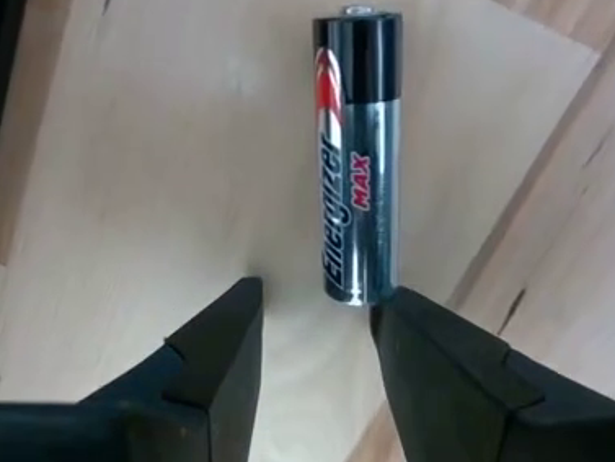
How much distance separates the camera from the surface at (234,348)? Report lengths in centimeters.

7.3 cm

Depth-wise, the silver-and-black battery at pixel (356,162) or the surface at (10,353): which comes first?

the silver-and-black battery at pixel (356,162)

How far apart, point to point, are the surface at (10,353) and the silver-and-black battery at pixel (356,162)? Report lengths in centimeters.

8.3 cm

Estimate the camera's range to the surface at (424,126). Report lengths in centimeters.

9.2 cm

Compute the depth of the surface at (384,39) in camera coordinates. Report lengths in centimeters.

8.1 cm

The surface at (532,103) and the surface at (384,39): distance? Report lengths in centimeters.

2.9 cm

